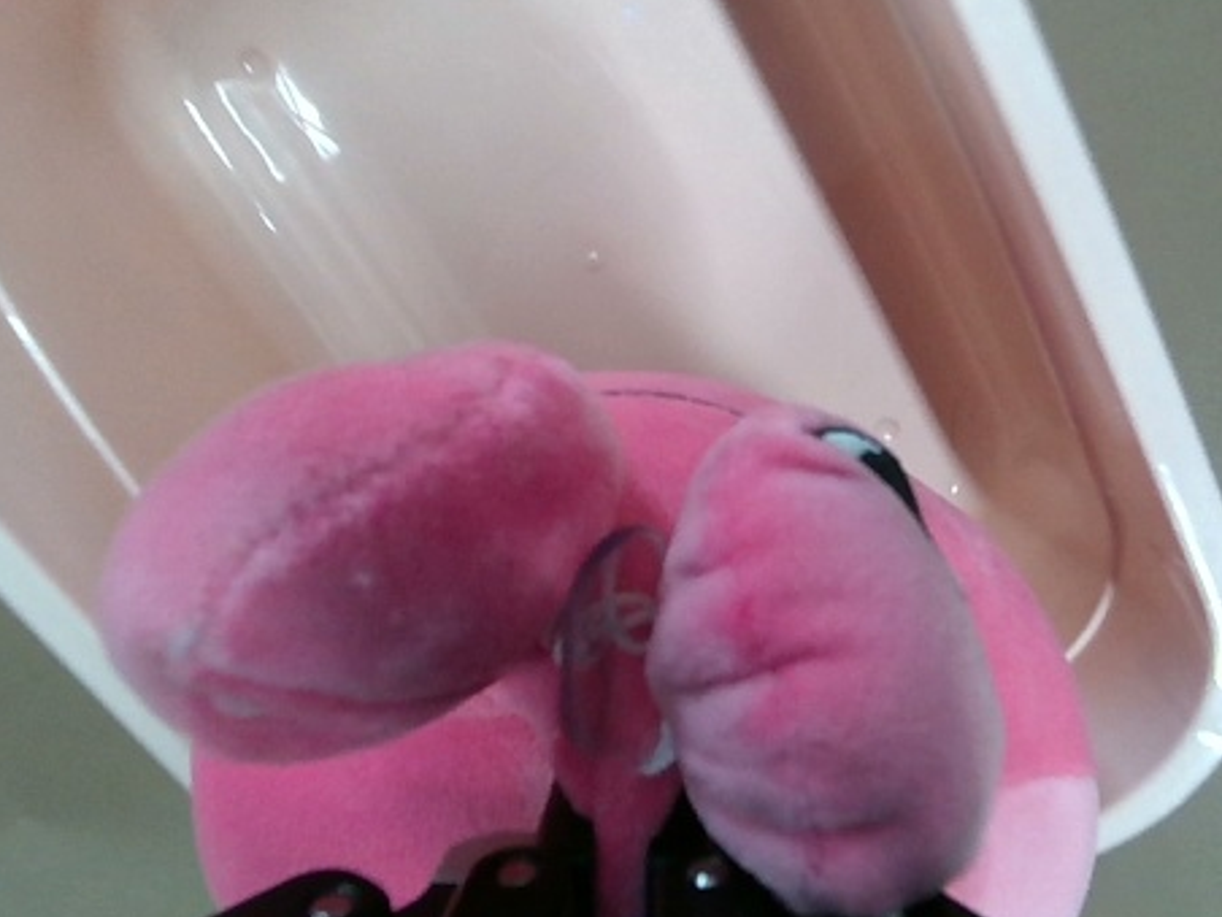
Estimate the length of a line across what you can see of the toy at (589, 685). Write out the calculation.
Real span ≈ 12.3 cm
Edge pixels: (196, 786), (1019, 576)
Span in the image = √((1019 - 196)² + (786 - 576)²) = 849 px
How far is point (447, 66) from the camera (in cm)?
31.2
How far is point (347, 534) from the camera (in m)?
0.104
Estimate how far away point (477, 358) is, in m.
0.121
